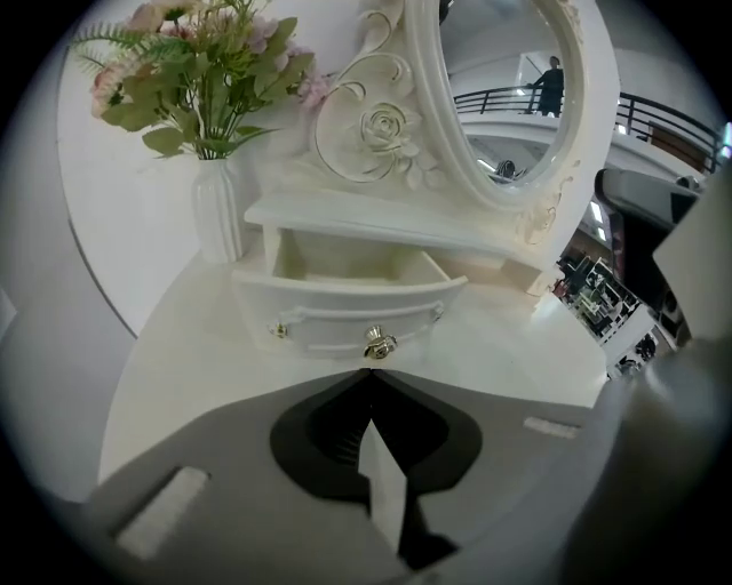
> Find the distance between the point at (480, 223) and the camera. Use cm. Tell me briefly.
Approximately 31.8 cm.
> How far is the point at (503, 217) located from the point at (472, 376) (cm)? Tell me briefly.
About 36.7 cm apart.
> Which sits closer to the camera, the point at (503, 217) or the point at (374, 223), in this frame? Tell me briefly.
The point at (374, 223), by the look of it.
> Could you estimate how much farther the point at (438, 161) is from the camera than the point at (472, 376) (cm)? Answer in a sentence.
It's 7.1 cm farther away.
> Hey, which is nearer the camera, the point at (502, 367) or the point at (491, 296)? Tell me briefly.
Going with the point at (502, 367).
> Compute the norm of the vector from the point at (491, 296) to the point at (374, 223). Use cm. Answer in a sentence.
They're about 27.9 cm apart.
